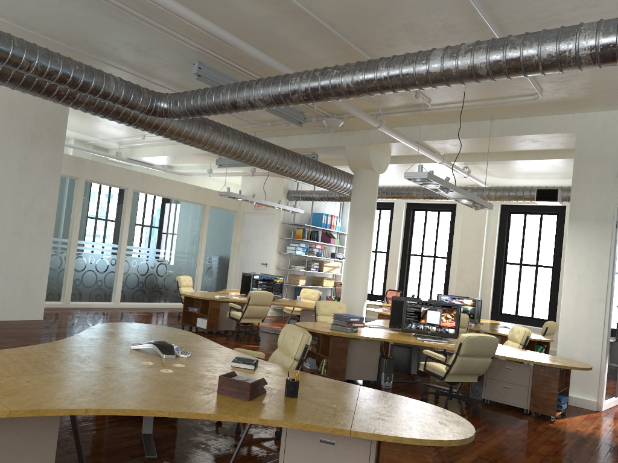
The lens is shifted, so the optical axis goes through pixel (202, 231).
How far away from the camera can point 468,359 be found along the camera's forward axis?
667cm

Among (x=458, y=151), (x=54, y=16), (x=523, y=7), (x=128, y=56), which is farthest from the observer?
(x=458, y=151)

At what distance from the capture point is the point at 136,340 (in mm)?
5043

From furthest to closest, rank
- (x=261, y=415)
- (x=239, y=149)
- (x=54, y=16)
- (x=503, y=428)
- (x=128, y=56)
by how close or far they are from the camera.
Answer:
(x=239, y=149) > (x=128, y=56) > (x=54, y=16) > (x=503, y=428) > (x=261, y=415)

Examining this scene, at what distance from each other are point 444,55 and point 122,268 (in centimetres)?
1008

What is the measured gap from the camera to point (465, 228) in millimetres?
15525

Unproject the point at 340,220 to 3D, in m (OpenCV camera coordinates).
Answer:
(4.50, -0.36, 17.36)

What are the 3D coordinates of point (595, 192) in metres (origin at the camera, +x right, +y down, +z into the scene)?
(5.90, -0.58, 8.03)

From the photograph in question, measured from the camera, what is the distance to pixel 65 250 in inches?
488

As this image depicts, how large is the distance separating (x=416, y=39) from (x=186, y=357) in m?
4.66

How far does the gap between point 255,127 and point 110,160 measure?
654 cm

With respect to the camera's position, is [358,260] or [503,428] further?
[358,260]

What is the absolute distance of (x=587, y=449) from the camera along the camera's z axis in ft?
18.9

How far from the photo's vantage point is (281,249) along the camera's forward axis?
15.9m

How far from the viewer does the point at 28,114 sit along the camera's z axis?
9795 millimetres

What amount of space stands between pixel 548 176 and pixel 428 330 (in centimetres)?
771

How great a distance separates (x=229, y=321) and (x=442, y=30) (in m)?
7.01

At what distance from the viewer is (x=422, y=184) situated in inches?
286

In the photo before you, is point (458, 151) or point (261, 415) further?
point (458, 151)

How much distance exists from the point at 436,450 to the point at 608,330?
14.9ft

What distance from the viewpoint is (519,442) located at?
18.8 feet

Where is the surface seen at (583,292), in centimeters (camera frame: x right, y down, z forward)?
(570, 92, 800)

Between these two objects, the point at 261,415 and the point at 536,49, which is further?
the point at 536,49
